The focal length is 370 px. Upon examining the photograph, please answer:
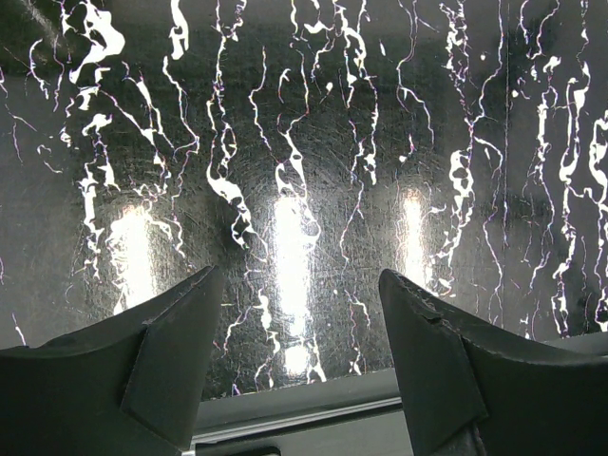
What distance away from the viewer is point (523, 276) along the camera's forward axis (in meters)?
0.377

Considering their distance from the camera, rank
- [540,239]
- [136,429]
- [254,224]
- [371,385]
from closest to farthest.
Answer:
[136,429], [254,224], [371,385], [540,239]

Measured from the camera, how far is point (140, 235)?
283 mm

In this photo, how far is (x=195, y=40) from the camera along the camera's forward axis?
28.1 cm

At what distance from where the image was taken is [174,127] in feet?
0.928

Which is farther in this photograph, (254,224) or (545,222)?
(545,222)

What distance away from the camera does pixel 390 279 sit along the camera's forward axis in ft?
0.454

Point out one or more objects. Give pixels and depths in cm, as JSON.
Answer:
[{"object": "bare black mat", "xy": [304, 142], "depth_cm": 30.9}]

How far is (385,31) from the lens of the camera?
12.50 inches

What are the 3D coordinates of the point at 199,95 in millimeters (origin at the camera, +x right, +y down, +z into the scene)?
(-82, -105, 285)

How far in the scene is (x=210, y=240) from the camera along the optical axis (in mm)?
297

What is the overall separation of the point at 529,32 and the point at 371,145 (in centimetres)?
19.9

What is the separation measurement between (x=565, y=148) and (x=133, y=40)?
41.2cm

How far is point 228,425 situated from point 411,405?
26.8 cm

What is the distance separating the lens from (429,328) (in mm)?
94

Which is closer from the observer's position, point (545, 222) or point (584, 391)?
point (584, 391)

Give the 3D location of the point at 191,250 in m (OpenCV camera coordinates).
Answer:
(-0.091, 0.015, 0.294)

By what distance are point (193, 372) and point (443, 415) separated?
2.85 inches
